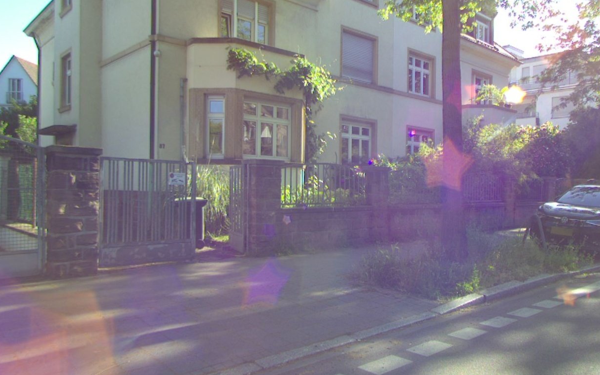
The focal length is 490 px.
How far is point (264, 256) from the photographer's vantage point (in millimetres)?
9060

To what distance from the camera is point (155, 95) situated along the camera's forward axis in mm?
13336

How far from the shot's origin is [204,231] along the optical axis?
1071cm

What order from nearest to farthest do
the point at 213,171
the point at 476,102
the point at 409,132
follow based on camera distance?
the point at 213,171, the point at 409,132, the point at 476,102

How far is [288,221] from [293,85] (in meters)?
6.12

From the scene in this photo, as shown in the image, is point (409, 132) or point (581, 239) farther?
point (409, 132)

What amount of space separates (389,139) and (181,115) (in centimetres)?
911

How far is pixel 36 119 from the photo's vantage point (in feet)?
73.7

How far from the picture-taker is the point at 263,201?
9.36m

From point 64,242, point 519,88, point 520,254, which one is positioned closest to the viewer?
point 64,242

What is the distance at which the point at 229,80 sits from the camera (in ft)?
44.0

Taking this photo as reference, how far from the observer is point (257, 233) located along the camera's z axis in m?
9.30

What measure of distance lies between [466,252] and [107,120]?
12.5 metres

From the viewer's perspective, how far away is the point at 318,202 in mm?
11080

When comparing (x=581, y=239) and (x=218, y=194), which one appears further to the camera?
(x=218, y=194)

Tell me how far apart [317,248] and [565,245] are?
16.0 ft

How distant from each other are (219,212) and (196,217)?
1.56 metres

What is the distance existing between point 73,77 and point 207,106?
4.50 metres

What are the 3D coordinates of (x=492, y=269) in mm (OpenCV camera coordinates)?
(3007, 1225, 7486)

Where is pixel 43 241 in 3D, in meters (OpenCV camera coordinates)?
(-3.61, 0.74, 7.08)

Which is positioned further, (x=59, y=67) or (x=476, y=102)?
(x=476, y=102)

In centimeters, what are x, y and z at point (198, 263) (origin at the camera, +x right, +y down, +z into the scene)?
(-168, 121, 820)

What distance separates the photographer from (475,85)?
79.3 feet
